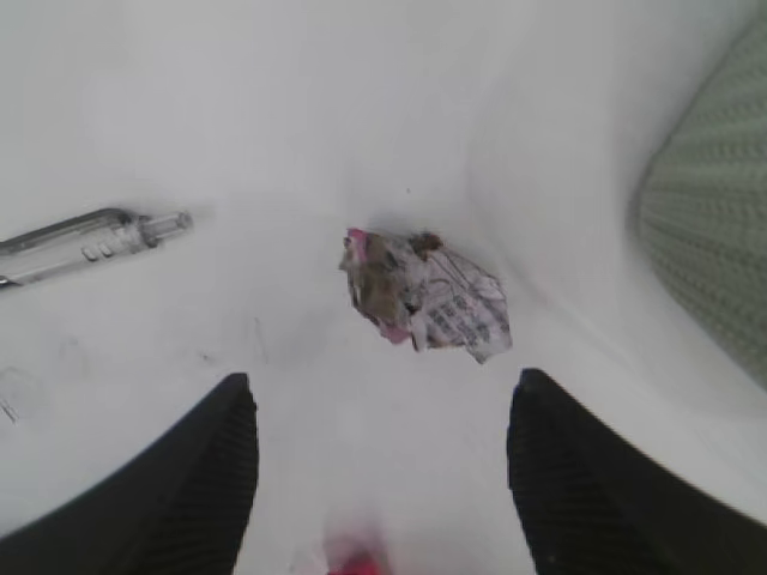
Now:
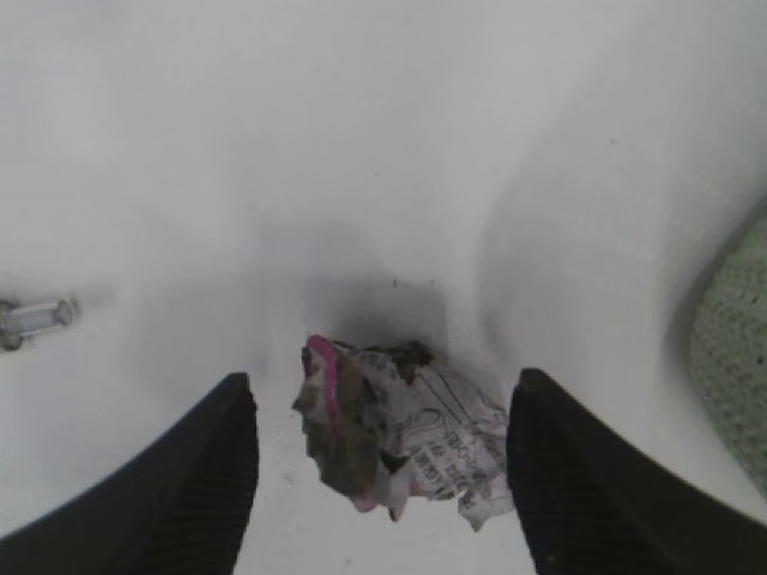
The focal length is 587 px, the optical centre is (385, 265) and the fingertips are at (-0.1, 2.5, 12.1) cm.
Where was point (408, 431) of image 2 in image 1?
[426, 296]
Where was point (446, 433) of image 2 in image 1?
[454, 297]
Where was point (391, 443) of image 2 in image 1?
[413, 302]
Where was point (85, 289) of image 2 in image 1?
[195, 205]
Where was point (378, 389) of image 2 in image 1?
[399, 260]
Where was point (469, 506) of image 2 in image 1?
[474, 345]
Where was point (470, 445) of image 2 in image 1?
[473, 305]
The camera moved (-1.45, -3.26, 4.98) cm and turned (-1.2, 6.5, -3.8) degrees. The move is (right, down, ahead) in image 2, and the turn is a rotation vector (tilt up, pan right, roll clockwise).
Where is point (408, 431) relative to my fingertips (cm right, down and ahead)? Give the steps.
Match in image 1: (426, 296)
Lens distortion: small
With the camera's turn undone = (426, 296) rotated by (1.2, -6.5, 3.8) degrees = (358, 284)
Shift in y = 284 - 431 = -147 px
Pixels from centre = 284 - 265 = 19 px
Depth = (focal length · move down - pixels from centre · move ahead) / shift = (587 · (-3.26) - 19 · 4.98) / (-147) = (-1913.62 - 94.62) / (-147) = -2008.24 / (-147) = 13.7 cm
Right of the camera = (x - centre x) · depth / focal length = (408 - 385) · 13.7 / 587 = 0.5 cm
Down from the camera = (y - centre y) · depth / focal length = (431 - 265) · 13.7 / 587 = 3.9 cm
From the fingertips = (right, down, depth) - fingertips = (0.5, 3.9, 13.7) - (-0.1, 2.5, 12.1) = (0.6, 1.4, 1.6) cm
Between the fingers? no
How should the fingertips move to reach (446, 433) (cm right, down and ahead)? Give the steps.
Match in image 1: (454, 297)
Lens distortion: small
With the camera's turn undone = (454, 297) rotated by (1.2, -6.5, 3.8) degrees = (385, 287)
Shift in y = 287 - 433 = -146 px
Pixels from centre = 287 - 265 = 22 px
Depth = (focal length · move down - pixels from centre · move ahead) / shift = (587 · (-3.26) - 22 · 4.98) / (-146) = (-1913.62 - 109.56) / (-146) = -2023.18 / (-146) = 13.9 cm
Right of the camera = (x - centre x) · depth / focal length = (446 - 385) · 13.9 / 587 = 1.4 cm
Down from the camera = (y - centre y) · depth / focal length = (433 - 265) · 13.9 / 587 = 4.0 cm
From the fingertips = (right, down, depth) - fingertips = (1.4, 4.0, 13.9) - (-0.1, 2.5, 12.1) = (1.5, 1.5, 1.8) cm
Between the fingers? no
